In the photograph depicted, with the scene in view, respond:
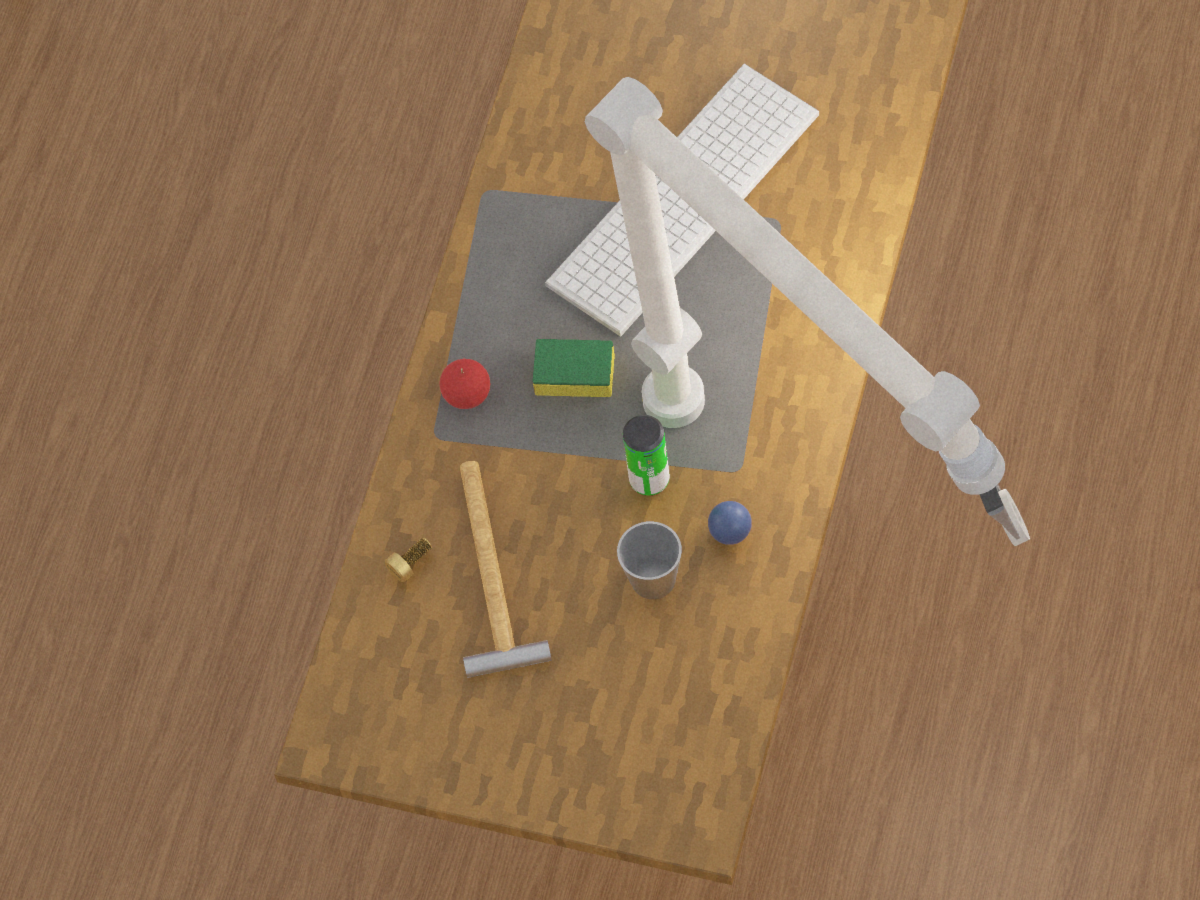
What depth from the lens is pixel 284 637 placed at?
589.5 cm

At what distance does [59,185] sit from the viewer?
6.30 m

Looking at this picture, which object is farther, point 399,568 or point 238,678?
point 238,678

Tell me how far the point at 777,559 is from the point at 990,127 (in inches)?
59.41

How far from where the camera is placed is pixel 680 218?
203.18 inches

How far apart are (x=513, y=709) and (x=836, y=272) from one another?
0.76m

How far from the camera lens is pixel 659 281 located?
4.74 metres

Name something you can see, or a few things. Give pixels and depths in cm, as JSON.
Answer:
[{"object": "hammer", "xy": [493, 590], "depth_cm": 491.6}, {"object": "can", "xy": [646, 455], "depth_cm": 488.5}]

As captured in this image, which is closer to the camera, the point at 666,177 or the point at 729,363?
the point at 666,177

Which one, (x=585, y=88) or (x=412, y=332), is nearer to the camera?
(x=585, y=88)

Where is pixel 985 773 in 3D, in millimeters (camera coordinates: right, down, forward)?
(576, 484, 5709)

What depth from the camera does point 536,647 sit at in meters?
4.87

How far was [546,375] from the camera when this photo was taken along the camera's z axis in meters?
5.04

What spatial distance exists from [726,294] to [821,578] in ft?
2.87

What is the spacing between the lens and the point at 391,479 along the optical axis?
5029 millimetres

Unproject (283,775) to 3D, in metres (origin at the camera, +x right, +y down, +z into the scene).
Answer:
(-0.402, 0.413, 4.847)

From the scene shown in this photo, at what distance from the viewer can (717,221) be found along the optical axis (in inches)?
173.65

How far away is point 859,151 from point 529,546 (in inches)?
28.93
